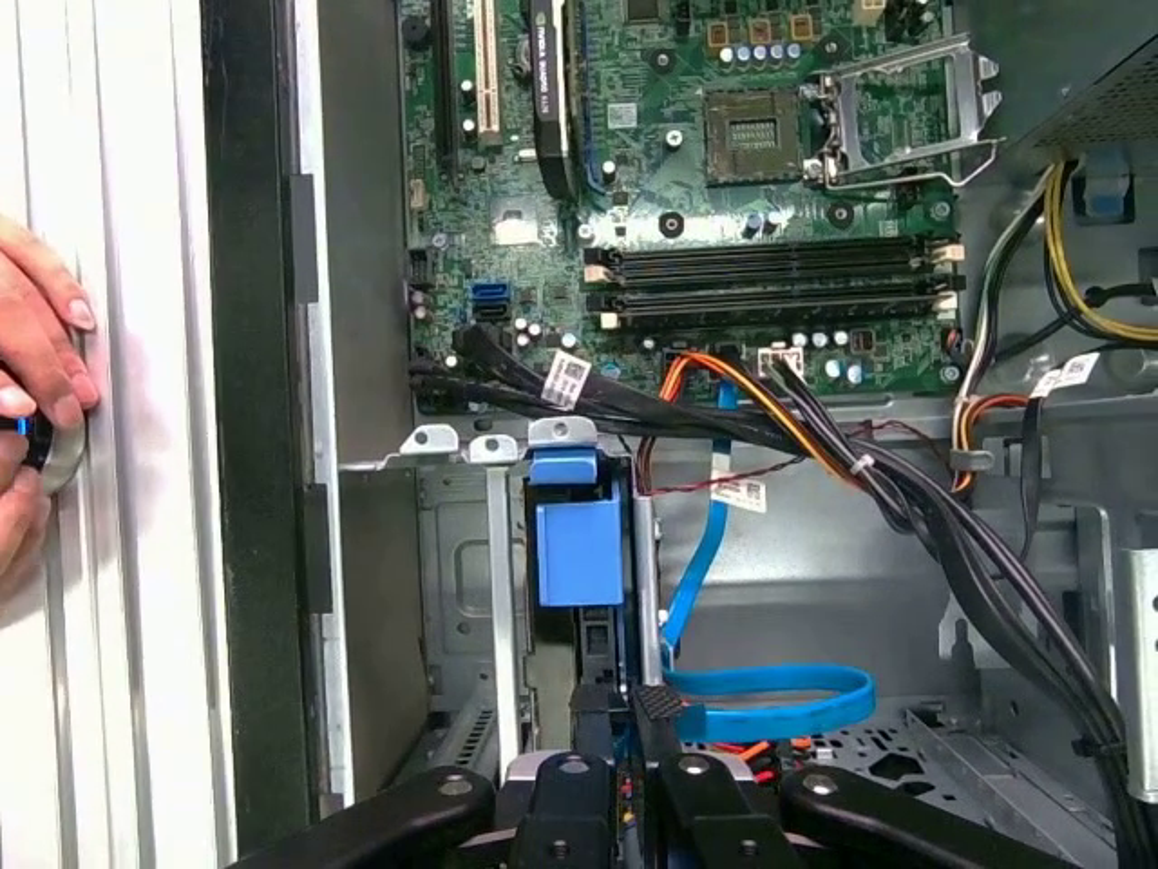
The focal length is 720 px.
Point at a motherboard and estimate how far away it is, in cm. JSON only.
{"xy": [625, 194], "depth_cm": 32.4}
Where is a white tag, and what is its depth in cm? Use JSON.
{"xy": [569, 372], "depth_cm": 25.2}
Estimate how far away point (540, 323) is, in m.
0.324
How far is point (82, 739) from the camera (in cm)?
35.6
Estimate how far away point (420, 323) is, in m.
0.326
